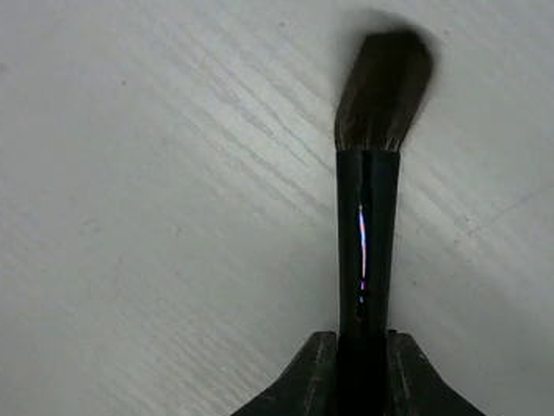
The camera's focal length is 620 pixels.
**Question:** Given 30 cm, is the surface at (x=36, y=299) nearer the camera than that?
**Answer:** yes

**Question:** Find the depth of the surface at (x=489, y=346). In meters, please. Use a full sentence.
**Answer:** Seen from the camera, the surface at (x=489, y=346) lies at a depth of 0.142 m.

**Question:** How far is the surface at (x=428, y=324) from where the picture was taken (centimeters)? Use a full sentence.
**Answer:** The camera is separated from the surface at (x=428, y=324) by 14.5 cm.

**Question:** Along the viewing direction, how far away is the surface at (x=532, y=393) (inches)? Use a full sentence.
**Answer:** The surface at (x=532, y=393) sits 5.5 in from the camera.

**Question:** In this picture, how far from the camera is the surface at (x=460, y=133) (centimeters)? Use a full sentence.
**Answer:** Relative to the camera, the surface at (x=460, y=133) sits at a depth of 14.8 cm.

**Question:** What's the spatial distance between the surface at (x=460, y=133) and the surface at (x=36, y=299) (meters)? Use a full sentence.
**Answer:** The distance of the surface at (x=460, y=133) from the surface at (x=36, y=299) is about 0.111 m.

